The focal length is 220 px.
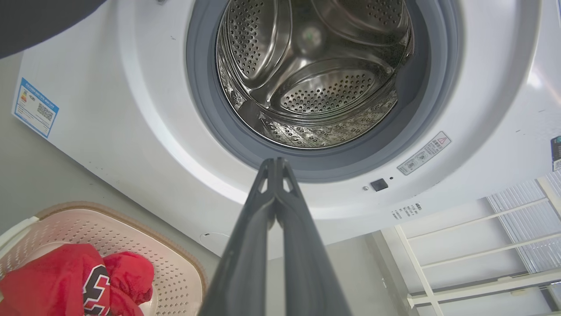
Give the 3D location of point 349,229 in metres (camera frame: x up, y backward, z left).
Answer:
(-0.149, -0.421, -0.136)

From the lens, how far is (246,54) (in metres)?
0.641

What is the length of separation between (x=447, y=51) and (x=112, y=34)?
0.397 m

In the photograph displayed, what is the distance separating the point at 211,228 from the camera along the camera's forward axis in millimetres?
489

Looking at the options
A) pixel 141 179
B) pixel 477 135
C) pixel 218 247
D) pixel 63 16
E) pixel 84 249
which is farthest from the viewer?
pixel 218 247

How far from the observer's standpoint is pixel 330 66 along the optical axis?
62.2 cm

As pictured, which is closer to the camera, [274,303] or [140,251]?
[140,251]

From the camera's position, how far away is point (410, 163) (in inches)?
13.11

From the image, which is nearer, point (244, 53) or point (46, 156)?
point (46, 156)

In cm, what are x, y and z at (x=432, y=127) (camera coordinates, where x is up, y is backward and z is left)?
(3.5, -29.3, -21.1)

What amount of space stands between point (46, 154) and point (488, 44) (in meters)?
0.726

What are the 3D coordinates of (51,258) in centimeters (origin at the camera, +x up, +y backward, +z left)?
(-16.3, -31.6, 35.1)

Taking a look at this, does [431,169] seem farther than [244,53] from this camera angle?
No

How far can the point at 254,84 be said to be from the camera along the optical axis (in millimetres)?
682

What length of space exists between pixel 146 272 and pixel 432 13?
571 millimetres

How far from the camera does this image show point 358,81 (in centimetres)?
64.1

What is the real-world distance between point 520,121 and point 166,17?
0.453 meters

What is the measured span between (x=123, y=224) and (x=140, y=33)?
11.46 inches

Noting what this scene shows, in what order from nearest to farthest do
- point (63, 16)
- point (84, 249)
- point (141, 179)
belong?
point (63, 16) < point (84, 249) < point (141, 179)

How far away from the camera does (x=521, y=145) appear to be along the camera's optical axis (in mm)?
269

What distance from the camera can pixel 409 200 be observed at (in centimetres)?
35.3

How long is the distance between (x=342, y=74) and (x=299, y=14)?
0.202 m

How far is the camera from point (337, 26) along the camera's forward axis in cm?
55.8
